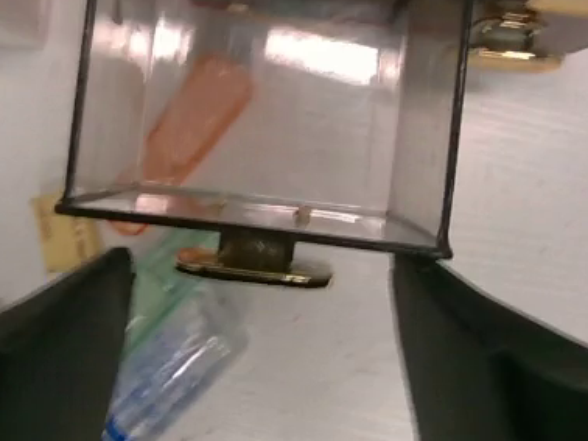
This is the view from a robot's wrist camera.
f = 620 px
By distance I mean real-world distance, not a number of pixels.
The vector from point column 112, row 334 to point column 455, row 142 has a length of 8 cm.
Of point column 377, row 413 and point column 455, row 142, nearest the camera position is point column 455, row 142.
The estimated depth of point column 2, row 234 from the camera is 26 cm.
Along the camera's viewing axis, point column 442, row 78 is 14 cm out.
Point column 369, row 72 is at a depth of 26 cm.
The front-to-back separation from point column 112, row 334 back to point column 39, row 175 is 13 cm.
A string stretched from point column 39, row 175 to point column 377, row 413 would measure 18 cm.
